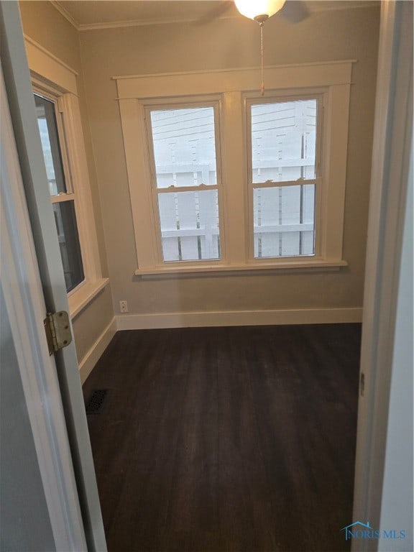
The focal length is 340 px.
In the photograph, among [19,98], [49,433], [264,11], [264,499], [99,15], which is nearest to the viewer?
[19,98]

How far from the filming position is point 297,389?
2.33 metres

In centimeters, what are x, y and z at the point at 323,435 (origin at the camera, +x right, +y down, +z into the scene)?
(64, 88, 191)

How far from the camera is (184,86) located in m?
2.85

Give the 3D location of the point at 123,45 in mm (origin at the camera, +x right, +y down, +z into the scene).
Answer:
(-681, -1873, 2797)

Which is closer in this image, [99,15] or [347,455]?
[347,455]

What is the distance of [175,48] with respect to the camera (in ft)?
9.16

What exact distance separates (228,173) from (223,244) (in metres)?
0.64

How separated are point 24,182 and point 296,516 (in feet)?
5.31

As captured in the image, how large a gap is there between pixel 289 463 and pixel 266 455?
0.40 ft

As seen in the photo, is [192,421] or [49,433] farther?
[192,421]

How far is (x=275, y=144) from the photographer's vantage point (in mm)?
2994

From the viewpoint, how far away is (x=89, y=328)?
2.76 m

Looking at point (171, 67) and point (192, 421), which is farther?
point (171, 67)

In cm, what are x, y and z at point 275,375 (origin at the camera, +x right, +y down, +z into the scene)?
(50, 73, 252)

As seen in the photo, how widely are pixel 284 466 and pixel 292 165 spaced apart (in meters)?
2.36

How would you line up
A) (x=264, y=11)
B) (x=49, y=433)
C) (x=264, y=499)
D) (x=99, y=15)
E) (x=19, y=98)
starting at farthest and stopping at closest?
(x=99, y=15) > (x=264, y=11) > (x=264, y=499) > (x=49, y=433) > (x=19, y=98)

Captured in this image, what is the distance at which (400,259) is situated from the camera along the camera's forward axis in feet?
2.13

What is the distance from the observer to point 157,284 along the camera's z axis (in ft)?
10.9

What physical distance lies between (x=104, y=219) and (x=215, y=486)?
238 centimetres

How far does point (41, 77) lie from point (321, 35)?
214 cm

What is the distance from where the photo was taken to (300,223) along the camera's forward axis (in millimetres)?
3178

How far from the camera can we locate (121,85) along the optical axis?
285 cm
